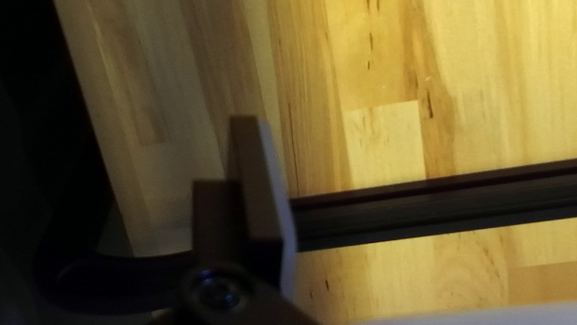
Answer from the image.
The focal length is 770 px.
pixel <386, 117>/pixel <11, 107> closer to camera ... Pixel <386, 117>.
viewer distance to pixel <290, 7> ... 0.344m.
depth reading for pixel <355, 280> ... 0.418m.
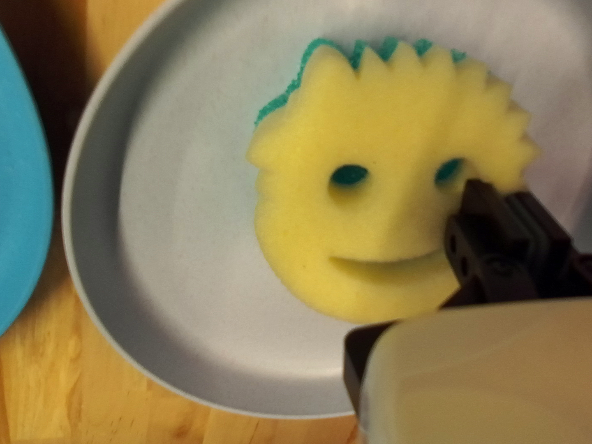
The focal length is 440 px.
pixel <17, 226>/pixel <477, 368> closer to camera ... Pixel <477, 368>.
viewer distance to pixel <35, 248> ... 0.157m.
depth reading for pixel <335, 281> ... 0.155m.
